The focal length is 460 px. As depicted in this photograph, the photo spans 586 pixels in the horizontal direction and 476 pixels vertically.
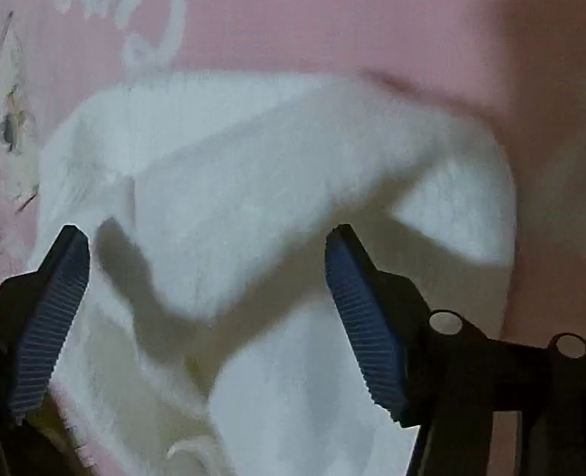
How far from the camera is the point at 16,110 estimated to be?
36.7 centimetres

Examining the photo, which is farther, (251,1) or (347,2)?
(251,1)

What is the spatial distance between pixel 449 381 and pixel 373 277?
3.2 cm

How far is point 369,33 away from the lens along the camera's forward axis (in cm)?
11.1

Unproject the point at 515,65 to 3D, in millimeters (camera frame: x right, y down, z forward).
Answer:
(51, -34, 89)

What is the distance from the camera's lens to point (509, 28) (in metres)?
0.09

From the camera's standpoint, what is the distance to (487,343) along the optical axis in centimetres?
7.8

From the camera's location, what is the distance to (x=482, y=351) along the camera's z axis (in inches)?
3.01

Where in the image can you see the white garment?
(281,163)

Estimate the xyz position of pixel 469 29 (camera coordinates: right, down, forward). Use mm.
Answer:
(42, -44, 93)

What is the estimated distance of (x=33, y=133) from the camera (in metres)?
0.34

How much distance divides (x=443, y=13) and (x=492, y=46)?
0.048 ft

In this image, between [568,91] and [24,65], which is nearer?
[568,91]

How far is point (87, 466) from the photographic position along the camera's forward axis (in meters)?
0.59

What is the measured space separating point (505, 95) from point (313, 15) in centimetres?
6.0

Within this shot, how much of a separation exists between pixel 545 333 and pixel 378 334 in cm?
5.2

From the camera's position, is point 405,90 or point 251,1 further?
point 251,1

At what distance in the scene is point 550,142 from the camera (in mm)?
90
